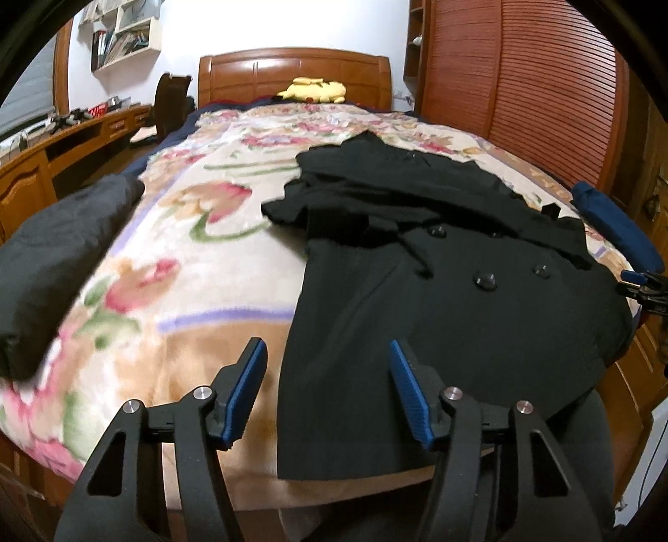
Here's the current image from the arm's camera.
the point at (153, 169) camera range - 49cm
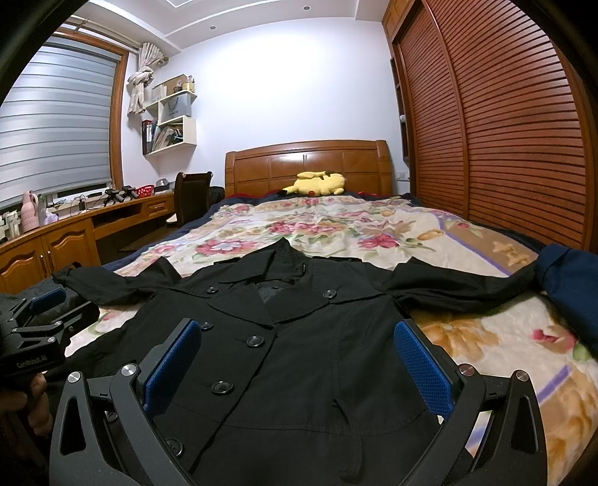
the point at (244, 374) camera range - 23cm
